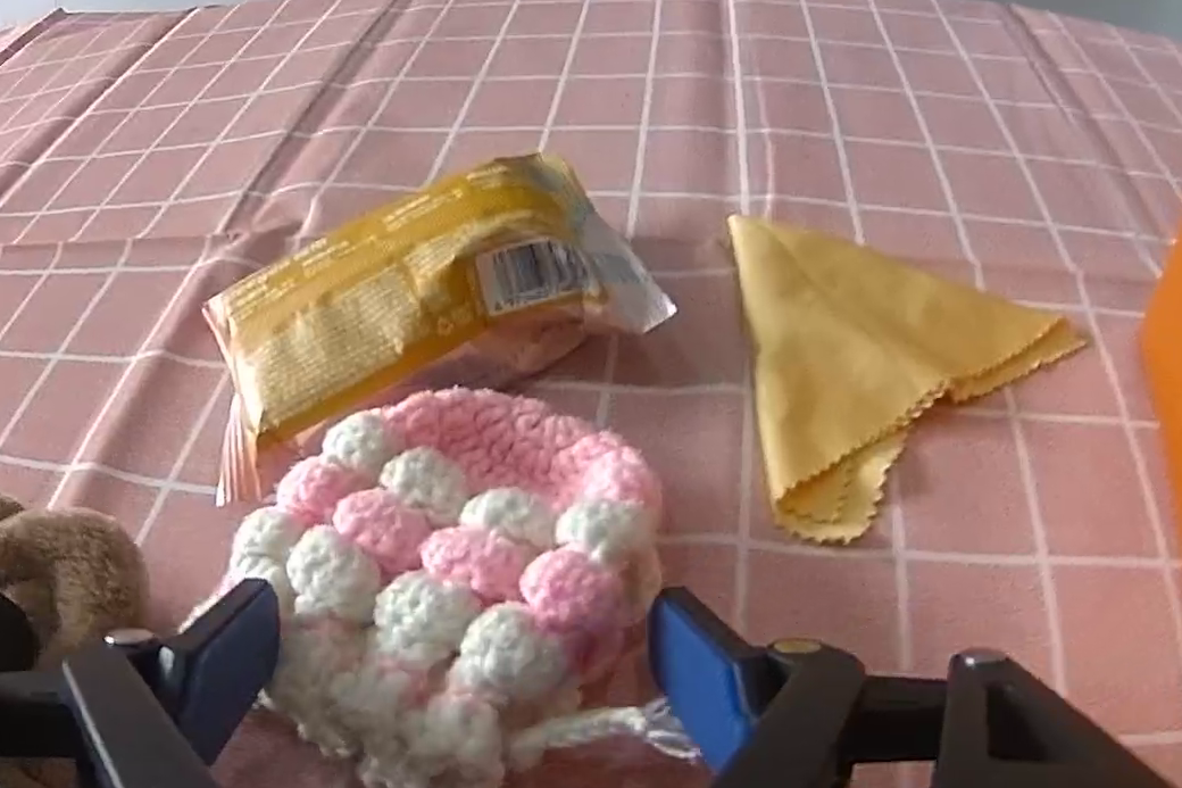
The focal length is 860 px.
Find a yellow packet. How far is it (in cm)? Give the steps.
Position in the image: (479, 278)
Endpoints: (233, 388), (609, 227)
Apparent size = sqrt((609 - 233)**2 + (388 - 227)**2) = 409 px
Physical size ~ 11.0 cm
Depth = focal length * physical size / apparent size = 860 * 11.0 / 409 = 23.1 cm
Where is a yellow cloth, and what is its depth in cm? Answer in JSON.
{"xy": [864, 339], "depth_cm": 20.5}
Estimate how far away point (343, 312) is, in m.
0.22
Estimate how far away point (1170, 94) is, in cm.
29.2
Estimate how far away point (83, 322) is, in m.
0.29
